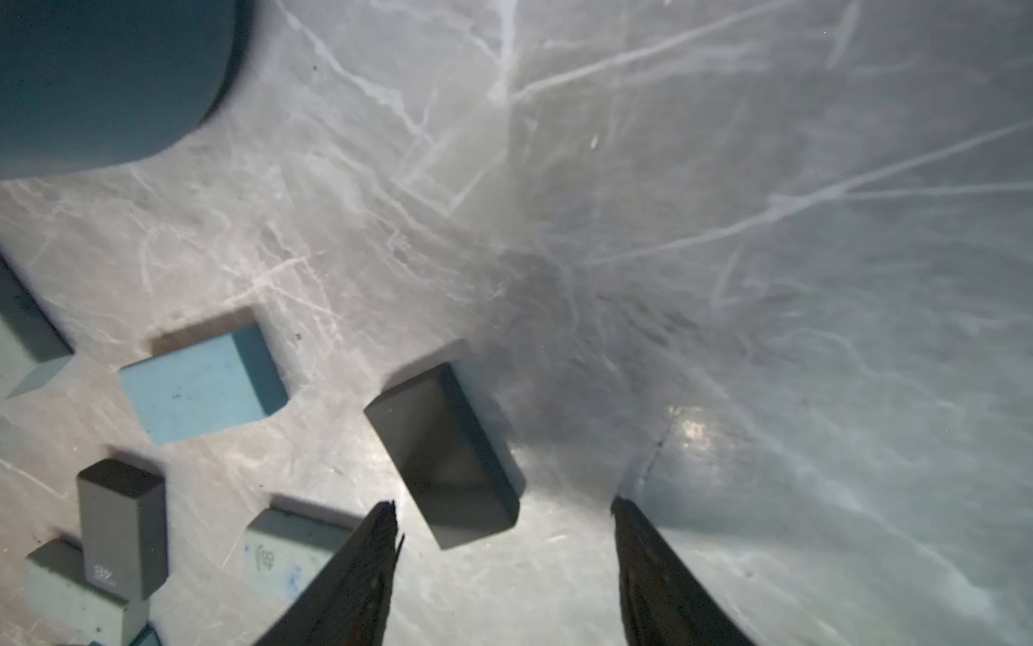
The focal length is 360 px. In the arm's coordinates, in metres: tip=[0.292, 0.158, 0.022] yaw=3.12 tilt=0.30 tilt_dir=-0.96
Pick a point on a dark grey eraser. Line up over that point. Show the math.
Dark grey eraser: at (441, 453)
Going straight down, the gripper lands at: (508, 518)
Gap right in the picture ~ -0.018 m
Gap up in the picture ~ 0.017 m
Picture right, in the arm's axes = (cos(yaw), sin(yaw)) = (cos(3.12), sin(3.12)) = (-1.000, 0.022)
Picture up, in the arm's axes = (-sin(yaw), cos(yaw)) = (-0.022, -1.000)
Move = gap right * picture right + gap up * picture up = -0.018 * (-1.000, 0.022) + 0.017 * (-0.022, -1.000) = (0.018, -0.017) m
Goal = tip + move = (0.292, 0.158) + (0.018, -0.017) = (0.310, 0.141) m
Length of the move = sqrt(0.018**2 + (-0.017)**2) = 0.025 m
Lined up before the move (within 0.02 m)? 0.025 >= 0.02, so no
